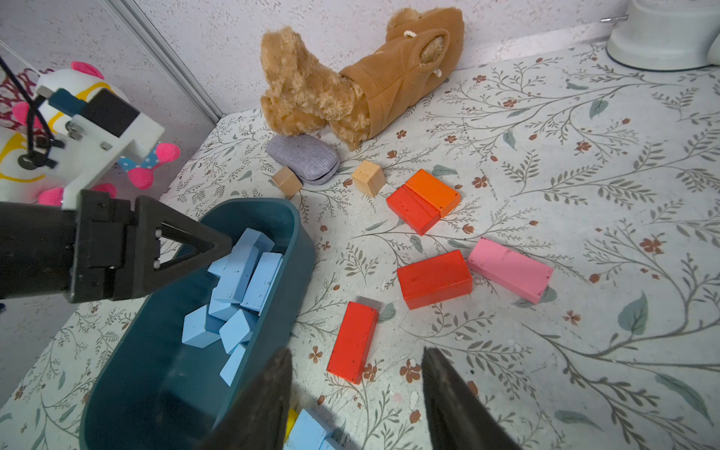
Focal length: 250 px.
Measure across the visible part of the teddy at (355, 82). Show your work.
Actual size ≈ 29.0 cm
Edges: (261, 98), (455, 67)
Size in the image = √((455 - 261)² + (98 - 67)²) = 196 px
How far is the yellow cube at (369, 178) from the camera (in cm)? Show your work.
Actual size ≈ 4.0 cm
Edges: (356, 168), (381, 188)
Size in the image = √((381 - 356)² + (188 - 168)²) = 32 px
Depth = focal length × actual size / size in the image = 250 × 4.0 / 32 = 31.2 cm
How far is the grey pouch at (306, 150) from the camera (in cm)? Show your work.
Actual size ≈ 5.8 cm
Edges: (291, 170), (316, 138)
Size in the image = √((316 - 291)² + (170 - 138)²) = 41 px
Depth = focal length × actual size / size in the image = 250 × 5.8 / 41 = 35.4 cm
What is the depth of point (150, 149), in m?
0.20
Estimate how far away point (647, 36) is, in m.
0.28
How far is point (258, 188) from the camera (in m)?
0.43
